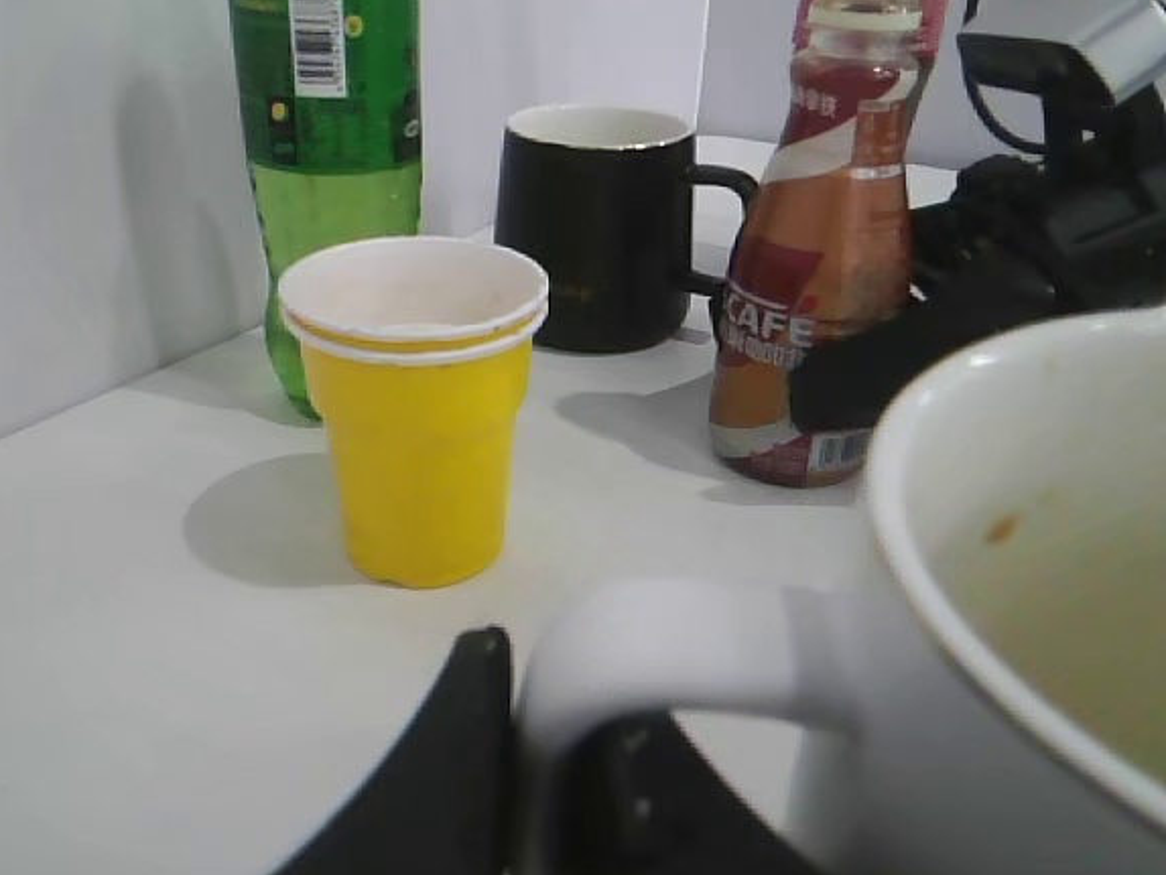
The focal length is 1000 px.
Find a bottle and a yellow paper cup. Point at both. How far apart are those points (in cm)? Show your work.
Bottle: at (328, 70), depth ≈ 30.3 cm
Yellow paper cup: at (419, 421), depth ≈ 25.1 cm
Offset across the image ≈ 11.1 cm
Depth offset = 30.3 − 25.1 = 5.2 cm
Total distance = √(offset across the image² + depth offset²) = √(11.1² + 5.2²) = 12.3 cm
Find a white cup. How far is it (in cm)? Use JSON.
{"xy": [951, 796], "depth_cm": 7.6}
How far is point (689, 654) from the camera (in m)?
0.090
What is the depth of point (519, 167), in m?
0.406
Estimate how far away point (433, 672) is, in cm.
25.4
